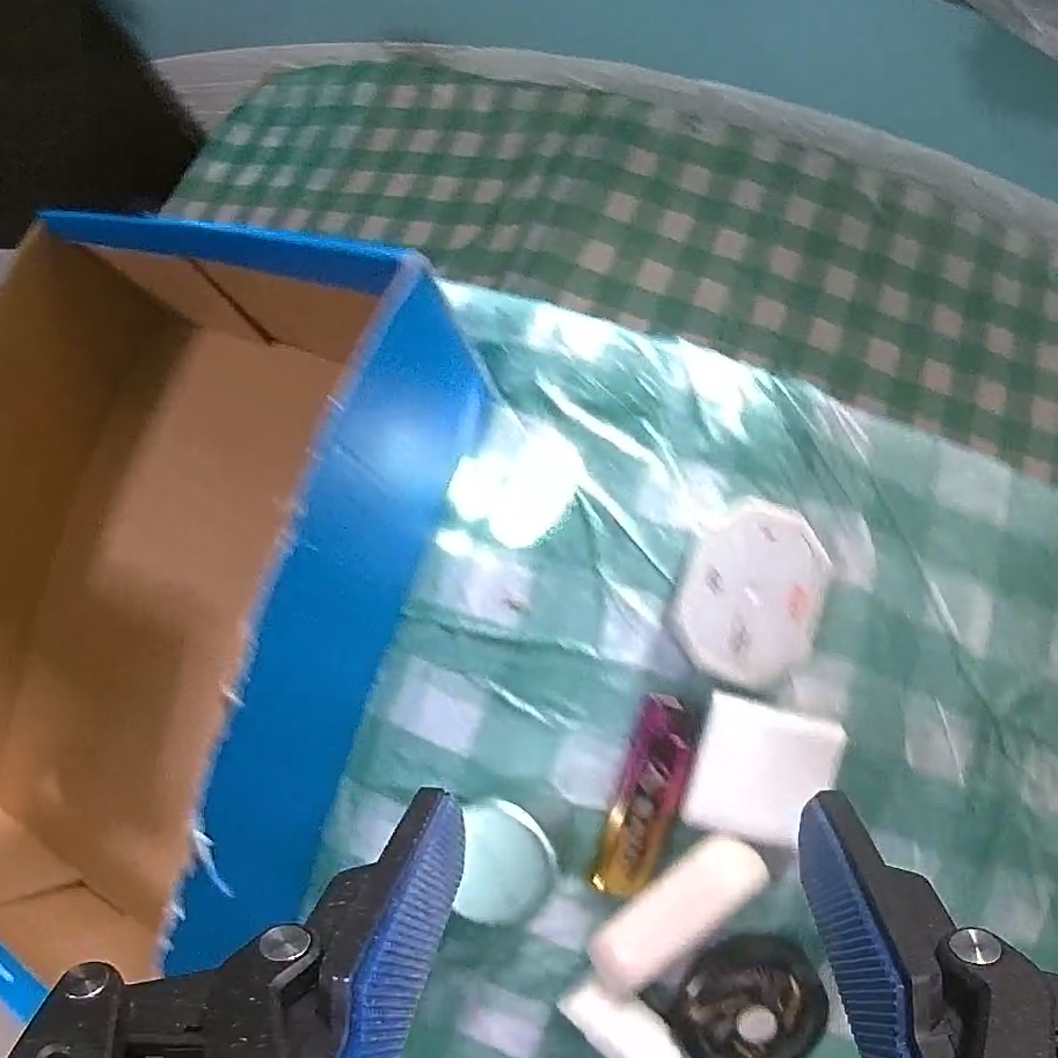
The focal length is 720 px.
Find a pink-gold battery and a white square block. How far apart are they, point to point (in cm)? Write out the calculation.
Pink-gold battery: pixel (651, 794), depth ≈ 26.7 cm
White square block: pixel (761, 765), depth ≈ 25.1 cm
Offset across the image ≈ 4.1 cm
Depth offset = 26.7 − 25.1 = 1.6 cm
Total distance = √(offset across the image² + depth offset²) = √(4.1² + 1.6²) = 4.4 cm
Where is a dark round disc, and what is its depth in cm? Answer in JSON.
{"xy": [756, 1014], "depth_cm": 23.9}
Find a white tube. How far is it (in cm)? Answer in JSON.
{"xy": [675, 916], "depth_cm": 23.7}
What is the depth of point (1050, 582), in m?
0.278
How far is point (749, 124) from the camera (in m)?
0.648
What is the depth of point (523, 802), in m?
0.278
